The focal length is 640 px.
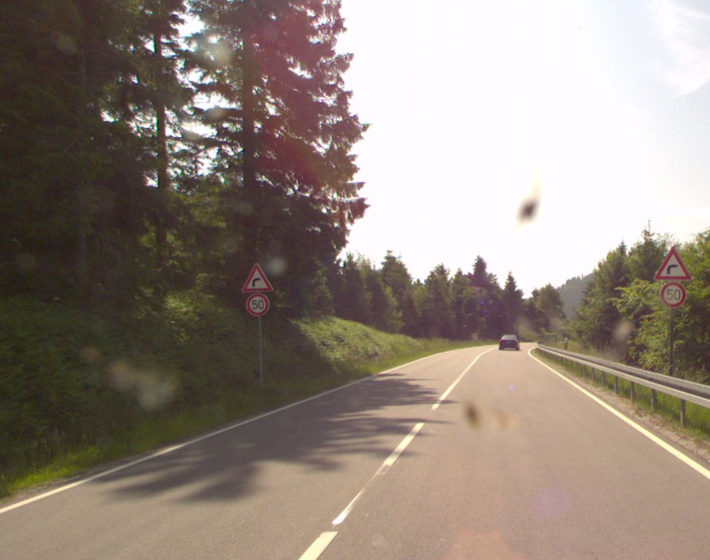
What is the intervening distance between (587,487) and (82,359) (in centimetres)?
1188

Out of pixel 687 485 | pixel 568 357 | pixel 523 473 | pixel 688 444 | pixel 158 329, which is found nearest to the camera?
pixel 687 485

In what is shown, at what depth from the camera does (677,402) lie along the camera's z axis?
1061 centimetres

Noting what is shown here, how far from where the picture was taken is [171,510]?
20.1 ft

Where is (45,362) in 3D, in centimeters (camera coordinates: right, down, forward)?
(-556, 160, 1345)

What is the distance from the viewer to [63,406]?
13223 millimetres

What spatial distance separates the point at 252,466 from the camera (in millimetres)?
8030

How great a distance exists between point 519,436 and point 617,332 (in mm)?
37221

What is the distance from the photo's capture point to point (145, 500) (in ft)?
22.1

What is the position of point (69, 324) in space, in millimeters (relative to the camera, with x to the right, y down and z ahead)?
(-6042, 1061, 15878)

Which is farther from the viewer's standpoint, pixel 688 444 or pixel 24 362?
pixel 24 362

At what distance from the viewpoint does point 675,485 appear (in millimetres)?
5631

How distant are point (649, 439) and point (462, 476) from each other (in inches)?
130

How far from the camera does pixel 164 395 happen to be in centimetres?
1274

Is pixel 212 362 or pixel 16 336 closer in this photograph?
pixel 16 336

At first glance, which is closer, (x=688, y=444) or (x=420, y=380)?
(x=688, y=444)

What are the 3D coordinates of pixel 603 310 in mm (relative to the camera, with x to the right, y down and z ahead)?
(18043, 2070, 43641)

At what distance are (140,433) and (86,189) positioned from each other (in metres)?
7.19

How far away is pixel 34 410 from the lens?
1247 centimetres

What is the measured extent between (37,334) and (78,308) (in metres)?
4.06

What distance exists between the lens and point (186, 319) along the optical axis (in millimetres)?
21871

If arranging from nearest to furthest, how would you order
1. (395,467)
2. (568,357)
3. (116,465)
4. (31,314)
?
(395,467) < (116,465) < (31,314) < (568,357)

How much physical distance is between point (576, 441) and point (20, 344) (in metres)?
10.5
